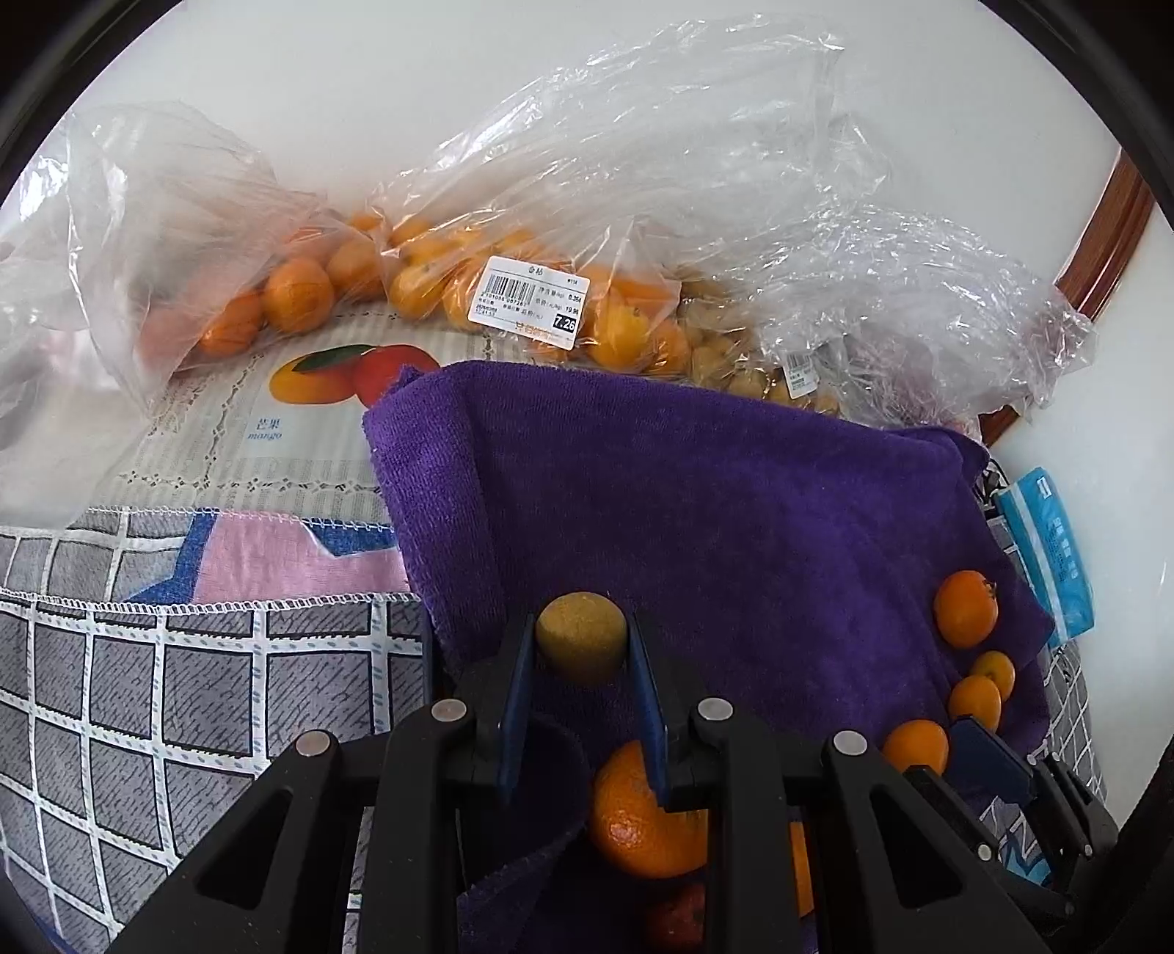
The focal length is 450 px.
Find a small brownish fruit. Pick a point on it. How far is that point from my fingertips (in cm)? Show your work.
Where the fingertips would meet: pixel (577, 627), depth ~ 13.1 cm
Small brownish fruit: pixel (581, 637), depth ~ 10.7 cm
Forward = object depth - fingertip depth = 10.7 - 13.1 = -2.4 cm
Right of the fingertips ~ 0.1 cm
Down from the fingertips ~ -0.4 cm
Distance = sqrt(forward**2 + right**2 + down**2) = sqrt((-2.4)**2 + 0.1**2 + (-0.4)**2) = 2.4 cm
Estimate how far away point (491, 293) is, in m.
0.20
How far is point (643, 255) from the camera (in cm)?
20.3
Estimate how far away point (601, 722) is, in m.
0.12
